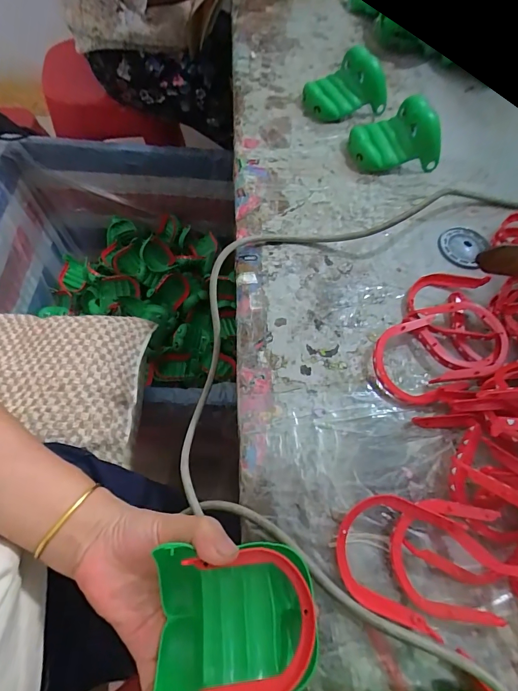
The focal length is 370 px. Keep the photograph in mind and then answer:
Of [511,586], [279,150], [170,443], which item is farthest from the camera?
[170,443]

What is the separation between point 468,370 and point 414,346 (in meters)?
0.050

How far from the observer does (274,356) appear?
343 mm

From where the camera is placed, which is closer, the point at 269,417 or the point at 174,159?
the point at 269,417

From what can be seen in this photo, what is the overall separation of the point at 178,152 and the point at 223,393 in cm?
52.5

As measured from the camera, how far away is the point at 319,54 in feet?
1.670

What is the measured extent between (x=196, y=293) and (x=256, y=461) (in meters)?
0.639

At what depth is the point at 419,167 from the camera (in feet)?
1.444

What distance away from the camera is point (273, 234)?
39.8 cm

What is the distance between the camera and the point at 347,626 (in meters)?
0.256

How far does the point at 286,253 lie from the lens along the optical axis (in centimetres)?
39.0

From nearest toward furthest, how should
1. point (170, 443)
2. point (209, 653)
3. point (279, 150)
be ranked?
point (209, 653), point (279, 150), point (170, 443)

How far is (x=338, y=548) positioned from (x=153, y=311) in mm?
667

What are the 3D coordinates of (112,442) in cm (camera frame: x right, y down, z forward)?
(-18.6, 12.3, 47.5)

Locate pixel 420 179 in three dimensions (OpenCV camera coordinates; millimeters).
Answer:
(189, -194, 439)

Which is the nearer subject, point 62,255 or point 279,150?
point 279,150

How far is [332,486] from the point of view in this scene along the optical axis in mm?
295

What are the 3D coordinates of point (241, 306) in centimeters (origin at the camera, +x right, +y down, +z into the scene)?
(-1.7, -3.8, 37.0)

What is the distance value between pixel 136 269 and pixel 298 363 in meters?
0.656

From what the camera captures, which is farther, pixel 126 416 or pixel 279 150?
pixel 126 416

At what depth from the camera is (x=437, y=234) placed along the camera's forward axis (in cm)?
41.2

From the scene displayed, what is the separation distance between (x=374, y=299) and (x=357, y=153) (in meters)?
0.186

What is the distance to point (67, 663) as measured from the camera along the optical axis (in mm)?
356
